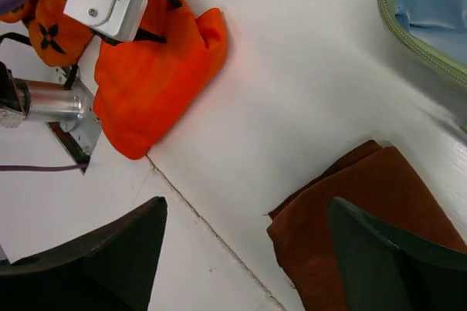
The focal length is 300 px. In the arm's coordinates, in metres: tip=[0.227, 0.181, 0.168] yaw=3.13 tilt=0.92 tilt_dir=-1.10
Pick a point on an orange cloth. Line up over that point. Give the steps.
Orange cloth: at (150, 81)
Where the gripper would land: (334, 171)
Gap right in the picture ≈ -0.223 m
Gap up in the picture ≈ 0.101 m
Picture right, in the arm's axes = (cos(yaw), sin(yaw)) = (cos(3.13), sin(3.13)) = (-1.000, 0.012)
Picture up, in the arm's axes = (-sin(yaw), cos(yaw)) = (-0.012, -1.000)
Move = gap right × picture right + gap up × picture up = -0.223 × (-1.000, 0.012) + 0.101 × (-0.012, -1.000) = (0.222, -0.104) m
Goal = tip + move = (0.227, 0.181) + (0.222, -0.104) = (0.449, 0.077) m
Distance to move = √(0.222² + (-0.104)²) = 0.245 m
Lined up to begin with (within 0.02 m)? 0.245 ≥ 0.02, so no
